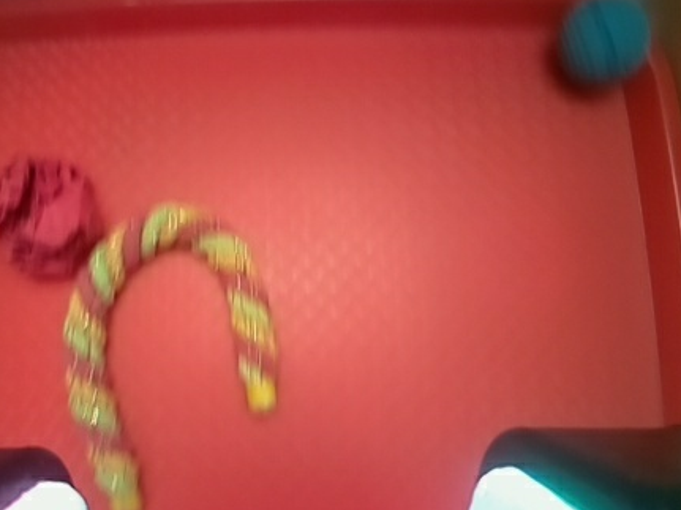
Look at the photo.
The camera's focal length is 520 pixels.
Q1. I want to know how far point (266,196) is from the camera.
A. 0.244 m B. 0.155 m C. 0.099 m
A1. A.

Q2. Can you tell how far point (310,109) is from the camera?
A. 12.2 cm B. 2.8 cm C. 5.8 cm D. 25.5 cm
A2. D.

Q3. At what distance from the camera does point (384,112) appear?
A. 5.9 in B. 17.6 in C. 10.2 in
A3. C.

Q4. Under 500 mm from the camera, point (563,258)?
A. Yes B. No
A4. A.

